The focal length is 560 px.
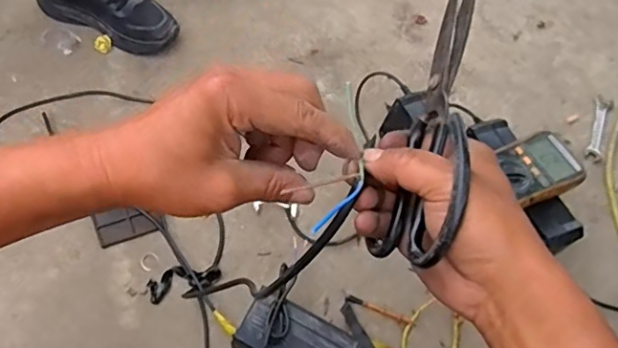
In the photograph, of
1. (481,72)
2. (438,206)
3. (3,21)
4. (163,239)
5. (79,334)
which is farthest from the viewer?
(481,72)

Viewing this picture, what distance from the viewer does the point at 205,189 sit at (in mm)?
290

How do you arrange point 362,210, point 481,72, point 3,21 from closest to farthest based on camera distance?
point 362,210
point 3,21
point 481,72

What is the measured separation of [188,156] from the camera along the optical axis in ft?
0.924

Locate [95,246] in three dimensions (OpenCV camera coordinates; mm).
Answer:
(-295, 99, 748)

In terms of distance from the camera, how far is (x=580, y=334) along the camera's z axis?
0.290m

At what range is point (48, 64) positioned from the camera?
861 mm

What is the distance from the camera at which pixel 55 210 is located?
279mm

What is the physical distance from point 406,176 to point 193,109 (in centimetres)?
12.9

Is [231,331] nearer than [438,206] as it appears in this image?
No

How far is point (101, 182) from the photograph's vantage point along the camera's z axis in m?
0.278

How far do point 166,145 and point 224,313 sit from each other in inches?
19.58

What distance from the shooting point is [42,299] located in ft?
2.308

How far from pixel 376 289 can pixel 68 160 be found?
1.899 feet

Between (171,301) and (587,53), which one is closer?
(171,301)

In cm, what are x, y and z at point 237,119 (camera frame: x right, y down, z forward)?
(-3.7, -2.8, 28.1)

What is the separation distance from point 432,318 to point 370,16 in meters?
0.550

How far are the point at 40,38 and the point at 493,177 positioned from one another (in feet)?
2.634

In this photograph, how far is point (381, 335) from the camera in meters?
0.767

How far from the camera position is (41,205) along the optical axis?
0.272 meters

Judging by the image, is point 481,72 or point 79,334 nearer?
point 79,334

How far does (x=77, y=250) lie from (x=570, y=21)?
953 millimetres

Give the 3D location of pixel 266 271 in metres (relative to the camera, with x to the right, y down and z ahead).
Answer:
(-0.062, 0.134, 0.777)
